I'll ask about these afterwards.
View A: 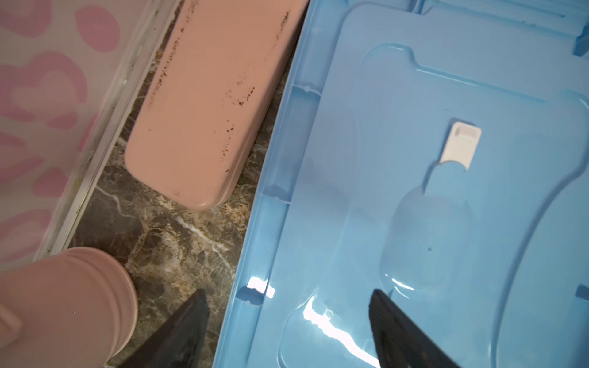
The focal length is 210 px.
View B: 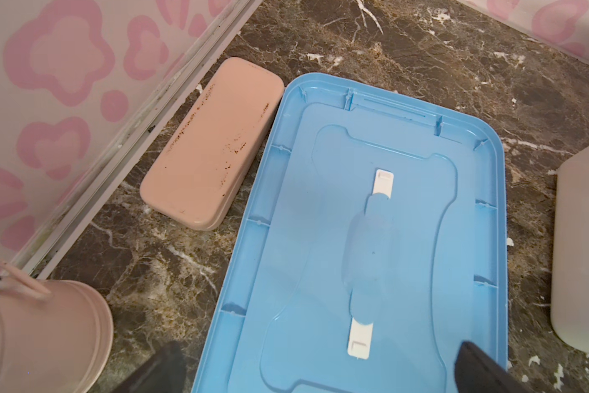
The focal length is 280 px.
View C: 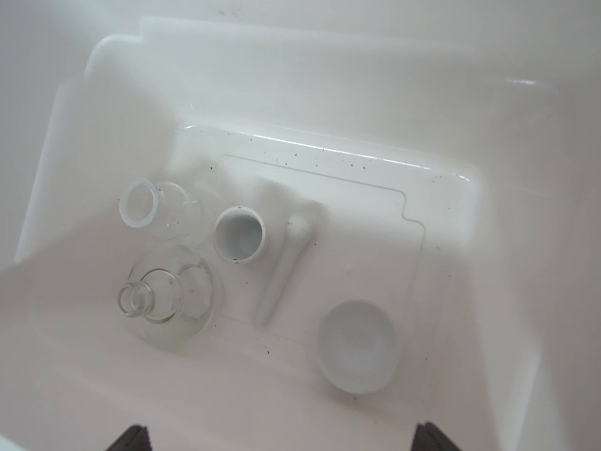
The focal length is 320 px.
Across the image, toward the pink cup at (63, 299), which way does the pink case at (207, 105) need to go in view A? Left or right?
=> left
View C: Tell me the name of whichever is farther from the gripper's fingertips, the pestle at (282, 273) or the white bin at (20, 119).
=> the white bin
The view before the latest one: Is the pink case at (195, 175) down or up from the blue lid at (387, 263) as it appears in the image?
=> up
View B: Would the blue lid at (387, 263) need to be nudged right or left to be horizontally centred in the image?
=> left
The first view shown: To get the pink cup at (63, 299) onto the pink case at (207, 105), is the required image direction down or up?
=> up
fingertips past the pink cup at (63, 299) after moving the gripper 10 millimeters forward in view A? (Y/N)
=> N
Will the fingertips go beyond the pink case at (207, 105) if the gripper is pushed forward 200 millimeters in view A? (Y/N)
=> Y
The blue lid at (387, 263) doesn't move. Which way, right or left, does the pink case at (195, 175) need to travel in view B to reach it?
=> right
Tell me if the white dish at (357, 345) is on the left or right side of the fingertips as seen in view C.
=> right
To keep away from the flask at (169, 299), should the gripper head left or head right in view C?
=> right
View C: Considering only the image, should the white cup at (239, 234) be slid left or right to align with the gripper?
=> right
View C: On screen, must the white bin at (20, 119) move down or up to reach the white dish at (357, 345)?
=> down
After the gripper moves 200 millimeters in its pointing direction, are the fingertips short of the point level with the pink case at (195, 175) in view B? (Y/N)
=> N
